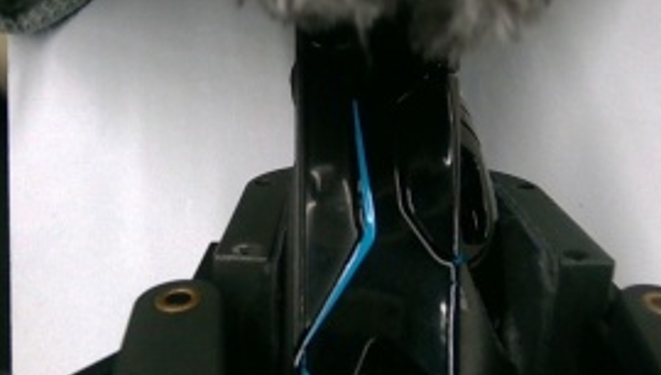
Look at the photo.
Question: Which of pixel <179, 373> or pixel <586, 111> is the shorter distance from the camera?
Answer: Pixel <179, 373>

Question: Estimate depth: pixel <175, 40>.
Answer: 143 millimetres

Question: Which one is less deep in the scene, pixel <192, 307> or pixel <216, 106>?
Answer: Pixel <192, 307>

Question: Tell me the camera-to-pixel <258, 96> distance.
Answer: 138 millimetres

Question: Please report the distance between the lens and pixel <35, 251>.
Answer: 126 millimetres

